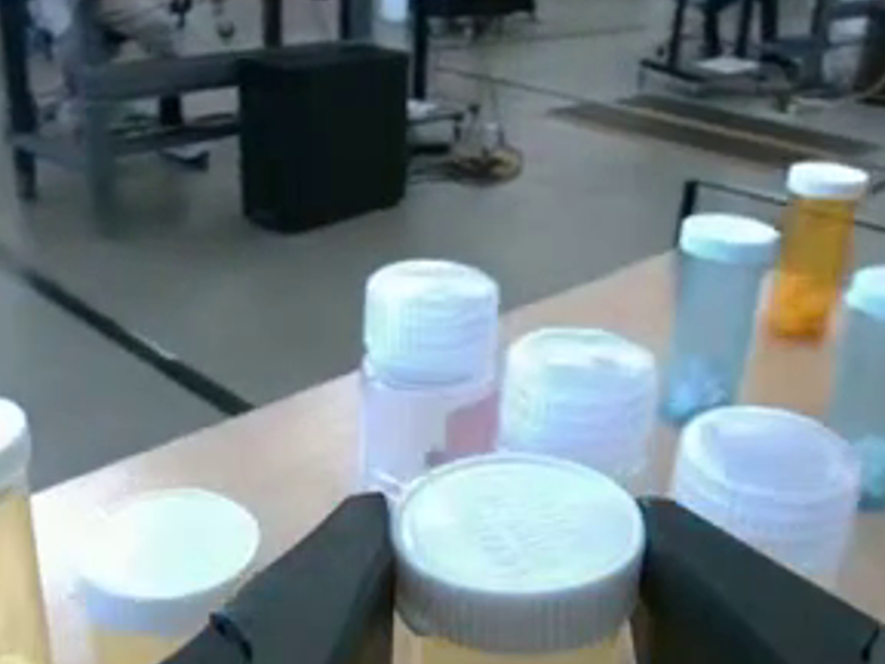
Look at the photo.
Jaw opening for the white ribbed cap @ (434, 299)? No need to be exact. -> 30 mm
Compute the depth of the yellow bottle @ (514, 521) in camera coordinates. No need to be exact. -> 106 mm
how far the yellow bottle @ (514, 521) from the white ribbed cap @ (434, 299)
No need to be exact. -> 128 mm
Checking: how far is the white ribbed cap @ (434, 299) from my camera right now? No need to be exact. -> 229 mm
